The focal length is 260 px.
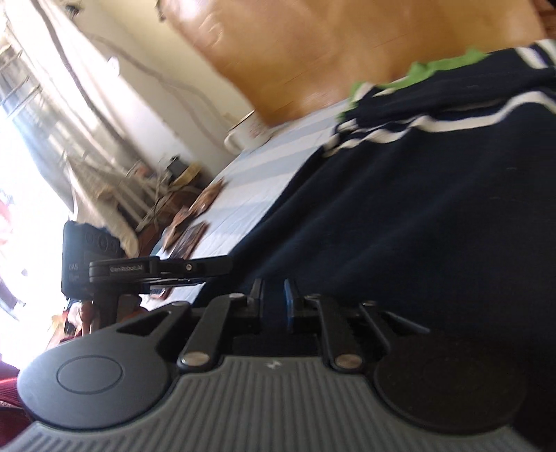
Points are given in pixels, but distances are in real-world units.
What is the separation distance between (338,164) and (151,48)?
0.792 m

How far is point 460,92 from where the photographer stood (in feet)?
0.604

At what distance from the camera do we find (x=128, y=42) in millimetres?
630

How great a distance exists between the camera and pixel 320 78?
0.513 m

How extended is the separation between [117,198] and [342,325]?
0.835 meters

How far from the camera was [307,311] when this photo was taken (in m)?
0.088

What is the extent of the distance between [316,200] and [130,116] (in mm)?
884

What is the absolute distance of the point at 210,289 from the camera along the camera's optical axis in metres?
0.266

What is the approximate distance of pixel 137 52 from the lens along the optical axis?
657 mm

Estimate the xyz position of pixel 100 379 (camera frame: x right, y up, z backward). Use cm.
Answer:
(-3.9, -3.6, -4.1)

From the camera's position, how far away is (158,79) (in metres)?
0.721

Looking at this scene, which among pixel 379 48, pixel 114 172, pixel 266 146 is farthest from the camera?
pixel 114 172

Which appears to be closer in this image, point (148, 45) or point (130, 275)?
point (130, 275)

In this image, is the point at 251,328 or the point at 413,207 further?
the point at 413,207

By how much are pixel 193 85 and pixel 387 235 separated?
0.776 m

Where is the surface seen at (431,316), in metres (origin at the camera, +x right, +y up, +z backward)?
(0.089, -0.052, -0.115)

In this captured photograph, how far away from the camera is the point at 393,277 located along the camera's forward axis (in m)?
0.149

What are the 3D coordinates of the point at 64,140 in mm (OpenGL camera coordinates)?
(-1361, 540, -1234)

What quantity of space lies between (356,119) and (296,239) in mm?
201

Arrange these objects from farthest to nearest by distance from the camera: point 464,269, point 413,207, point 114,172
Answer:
point 114,172
point 413,207
point 464,269

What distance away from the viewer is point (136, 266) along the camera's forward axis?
0.221 metres

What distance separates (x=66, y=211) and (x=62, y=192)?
126 millimetres
